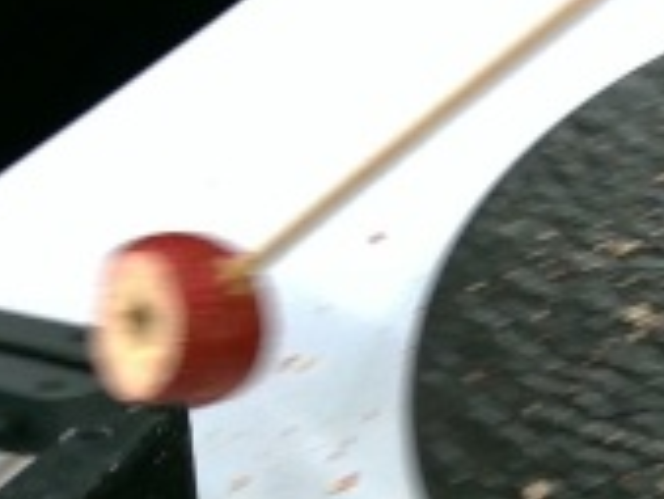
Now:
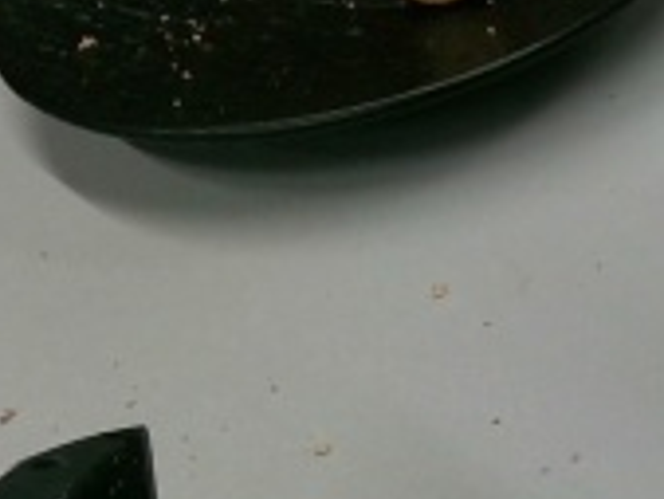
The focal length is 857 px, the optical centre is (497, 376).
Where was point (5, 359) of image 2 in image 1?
out of view
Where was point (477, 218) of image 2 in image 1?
out of view
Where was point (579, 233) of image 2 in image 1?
out of view
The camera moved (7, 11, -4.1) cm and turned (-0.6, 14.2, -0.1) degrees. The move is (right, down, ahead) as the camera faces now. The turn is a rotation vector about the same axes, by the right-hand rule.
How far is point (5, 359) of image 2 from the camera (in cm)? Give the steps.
In image 1: out of view, so can't triangulate
Estimated depth ≈ 18.1 cm
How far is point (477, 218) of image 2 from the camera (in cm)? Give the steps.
In image 1: out of view, so can't triangulate
Estimated depth ≈ 18.0 cm
